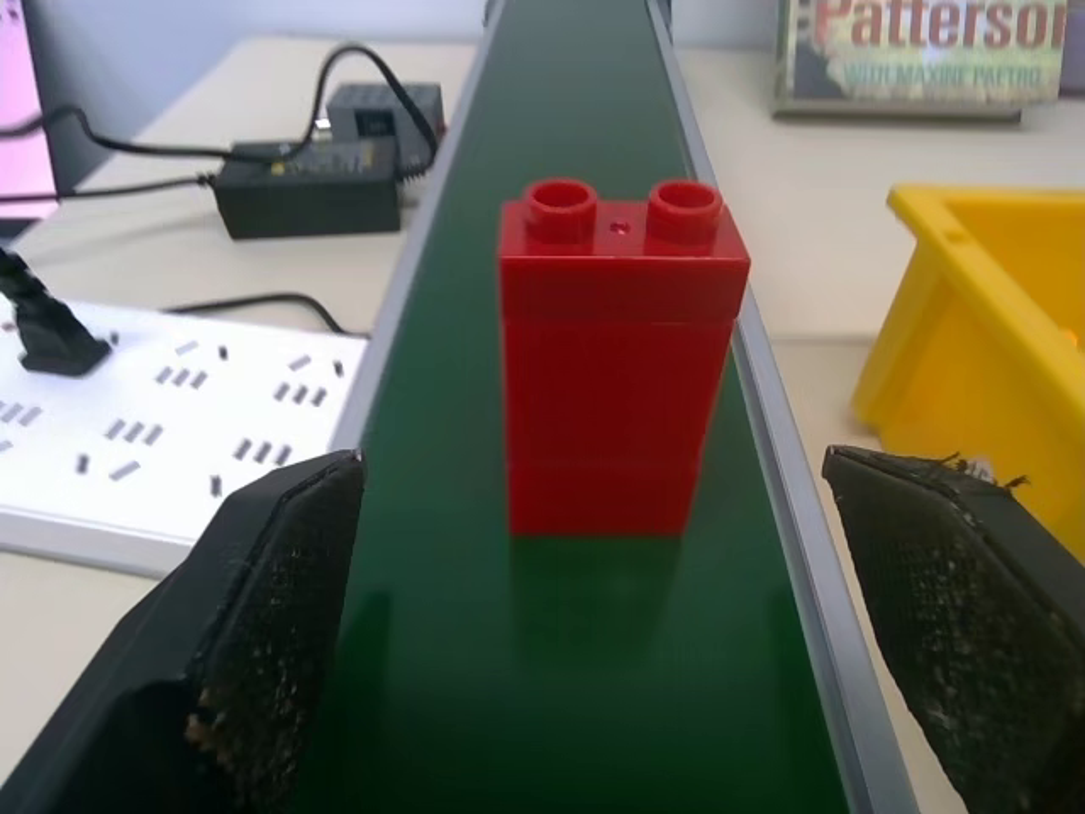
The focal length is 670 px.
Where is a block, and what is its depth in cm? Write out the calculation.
Pixel: (619, 356)
Edges: (504, 357), (724, 357)
Size in pixels = 724 - 504 = 220 px
True size ≈ 3.1 cm
Depth = focal length · true size / size in pixels = 670 · 3.1 / 220 = 9.4 cm
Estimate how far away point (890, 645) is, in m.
0.086
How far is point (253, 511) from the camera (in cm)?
7.3
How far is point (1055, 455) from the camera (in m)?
0.147
